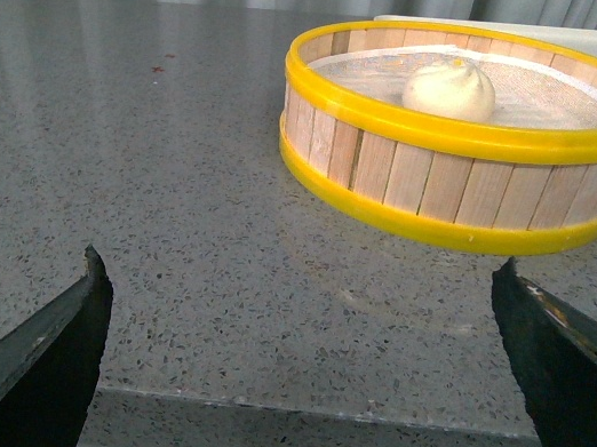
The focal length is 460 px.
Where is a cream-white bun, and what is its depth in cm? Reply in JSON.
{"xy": [454, 89], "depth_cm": 27.8}
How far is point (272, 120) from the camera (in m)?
0.363
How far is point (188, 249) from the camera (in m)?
0.223
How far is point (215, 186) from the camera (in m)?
0.274
